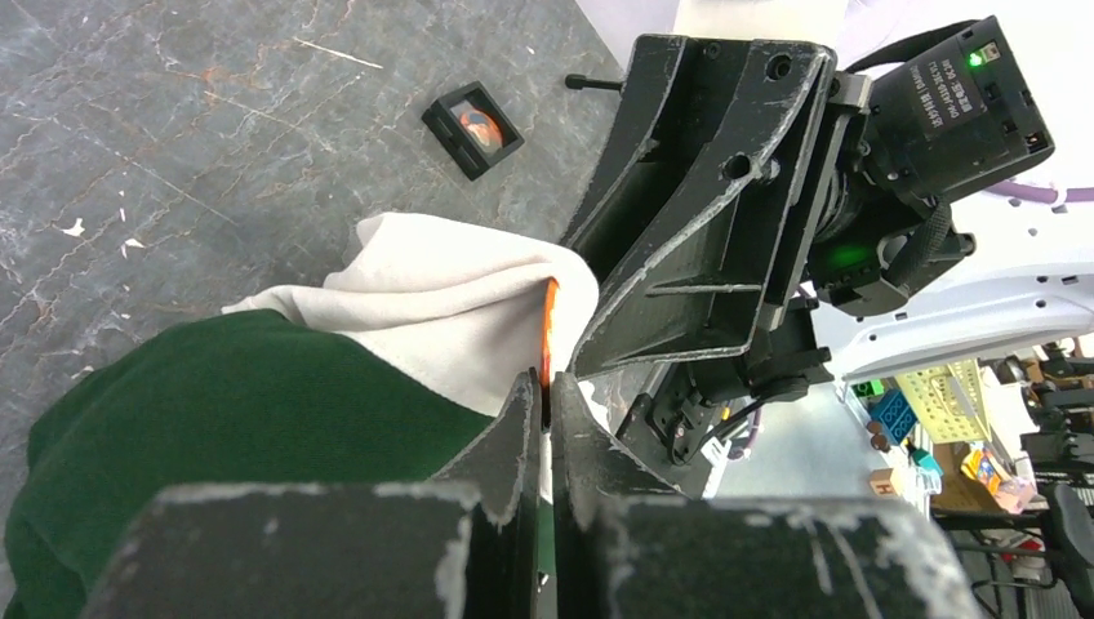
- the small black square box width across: 70 millimeters
